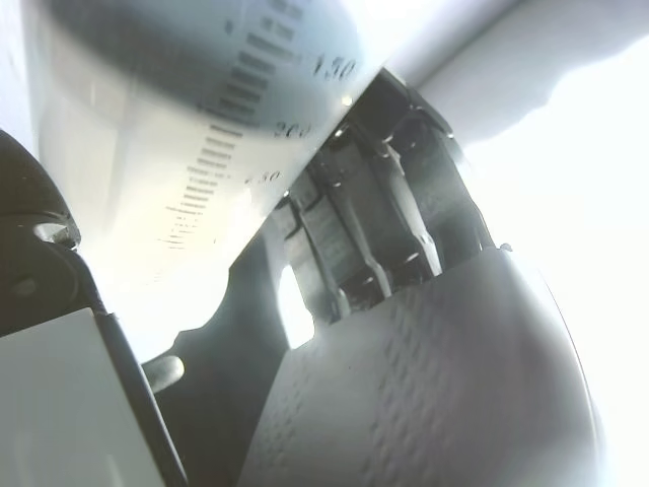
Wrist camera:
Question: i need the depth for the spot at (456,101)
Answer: 32.3 cm or so.

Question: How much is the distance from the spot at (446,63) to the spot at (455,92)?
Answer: roughly 3.0 cm

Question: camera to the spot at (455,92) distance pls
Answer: 32.2 cm from the camera.

